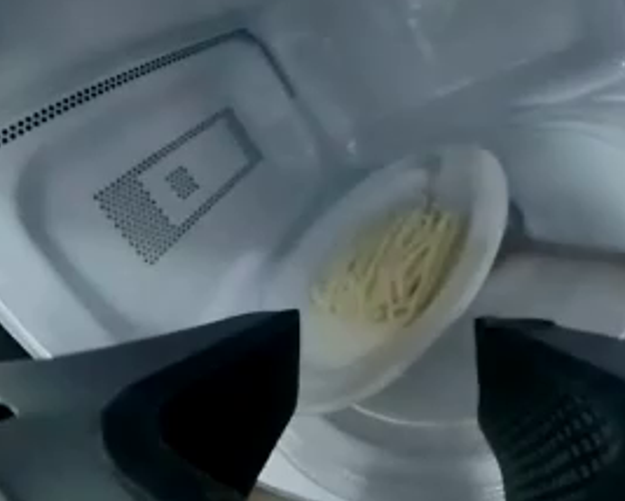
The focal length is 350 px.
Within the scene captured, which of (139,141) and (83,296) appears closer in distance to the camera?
(83,296)

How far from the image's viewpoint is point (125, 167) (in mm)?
207

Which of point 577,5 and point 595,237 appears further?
point 577,5

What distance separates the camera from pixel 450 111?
251mm

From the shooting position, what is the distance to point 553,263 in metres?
0.12

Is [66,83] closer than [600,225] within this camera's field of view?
No

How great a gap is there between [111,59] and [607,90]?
0.31 meters

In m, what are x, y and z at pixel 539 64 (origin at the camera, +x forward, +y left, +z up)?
(0.195, -0.163, 0.128)

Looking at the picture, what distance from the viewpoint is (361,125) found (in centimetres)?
29.7

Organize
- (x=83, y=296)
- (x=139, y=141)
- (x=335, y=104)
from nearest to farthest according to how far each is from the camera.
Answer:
(x=83, y=296)
(x=139, y=141)
(x=335, y=104)

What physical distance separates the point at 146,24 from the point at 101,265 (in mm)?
128

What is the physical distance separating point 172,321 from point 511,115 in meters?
0.26

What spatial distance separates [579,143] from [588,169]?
0.081 ft

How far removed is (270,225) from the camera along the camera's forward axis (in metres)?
0.27

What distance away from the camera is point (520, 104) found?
0.22 meters

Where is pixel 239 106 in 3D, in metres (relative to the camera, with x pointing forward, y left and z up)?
(0.270, 0.062, 0.112)

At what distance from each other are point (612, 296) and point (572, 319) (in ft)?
0.05

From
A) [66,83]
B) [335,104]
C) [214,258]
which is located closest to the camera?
[66,83]

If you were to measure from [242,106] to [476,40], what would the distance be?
7.57 inches

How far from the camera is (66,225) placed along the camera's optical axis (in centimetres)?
17.0

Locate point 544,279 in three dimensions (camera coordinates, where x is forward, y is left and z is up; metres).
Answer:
(0.119, -0.086, -0.016)

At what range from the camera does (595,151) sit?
0.14m

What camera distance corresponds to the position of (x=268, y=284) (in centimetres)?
23.9
